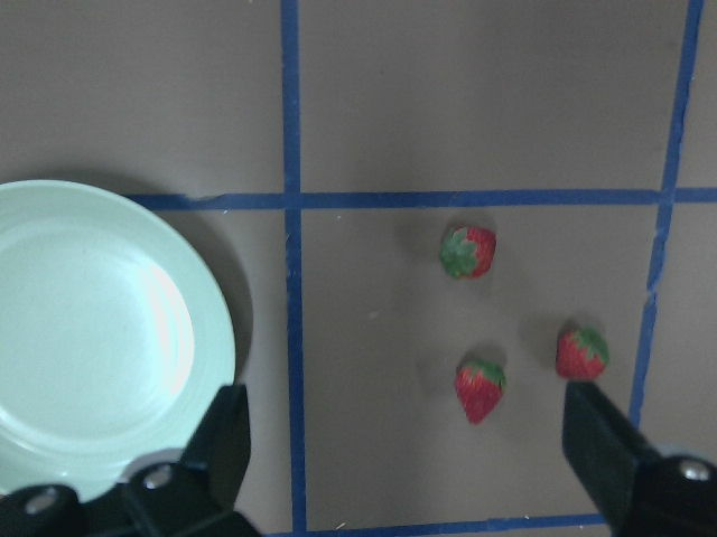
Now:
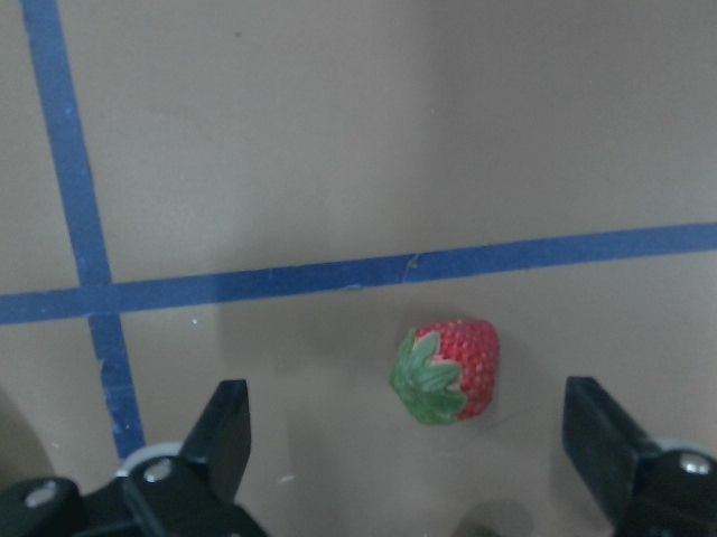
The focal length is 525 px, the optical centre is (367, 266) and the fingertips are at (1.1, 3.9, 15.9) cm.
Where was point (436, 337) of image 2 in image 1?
[465, 229]
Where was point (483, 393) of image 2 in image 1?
[486, 261]
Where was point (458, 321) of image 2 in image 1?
[476, 229]
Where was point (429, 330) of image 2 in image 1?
[462, 227]
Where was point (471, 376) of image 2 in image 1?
[481, 250]
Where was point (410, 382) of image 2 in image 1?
[451, 251]
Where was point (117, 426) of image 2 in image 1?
[288, 272]
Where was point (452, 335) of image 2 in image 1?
[473, 230]
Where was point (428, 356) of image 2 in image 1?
[461, 239]
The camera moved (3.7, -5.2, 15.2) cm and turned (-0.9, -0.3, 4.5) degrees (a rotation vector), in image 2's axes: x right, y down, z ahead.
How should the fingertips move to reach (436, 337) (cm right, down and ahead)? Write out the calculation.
Match in image 1: (465, 229)
Lens distortion: small
Corrected for the turn = (465, 229) rotated by (0.9, 0.3, -4.5) degrees = (464, 213)
Parallax in y = 213 - 337 = -124 px
Pixels from centre = 213 - 266 = -53 px
Depth = (focal length · move down - pixels from centre · move ahead) / parallax = (525 · (-5.2) - (-53) · 15.2) / (-124) = (-2730 - (-805.6)) / (-124) = -1924.4 / (-124) = 15.5 cm
Right of the camera = (x - centre x) · depth / focal length = (436 - 367) · 15.5 / 525 = 2.0 cm
Down from the camera = (y - centre y) · depth / focal length = (337 - 266) · 15.5 / 525 = 2.1 cm
From the fingertips = (right, down, depth) - fingertips = (2.0, 2.1, 15.5) - (1.1, 3.9, 15.9) = (0.9, -1.8, -0.4) cm
Between the fingers? no
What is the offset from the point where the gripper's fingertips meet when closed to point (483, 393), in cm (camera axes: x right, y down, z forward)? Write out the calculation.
Match in image 1: (486, 261)
Lens distortion: small
Corrected for the turn = (486, 261) rotated by (0.9, 0.3, -4.5) degrees = (488, 243)
Parallax in y = 243 - 393 = -150 px
Pixels from centre = 243 - 266 = -23 px
Depth = (focal length · move down - pixels from centre · move ahead) / parallax = (525 · (-5.2) - (-23) · 15.2) / (-150) = (-2730 - (-349.6)) / (-150) = -2380.4 / (-150) = 15.9 cm
Right of the camera = (x - centre x) · depth / focal length = (483 - 367) · 15.9 / 525 = 3.5 cm
Down from the camera = (y - centre y) · depth / focal length = (393 - 266) · 15.9 / 525 = 3.8 cm
From the fingertips = (right, down, depth) - fingertips = (3.5, 3.8, 15.9) - (1.1, 3.9, 15.9) = (2.4, -0.1, 0.0) cm
Between the fingers? maybe
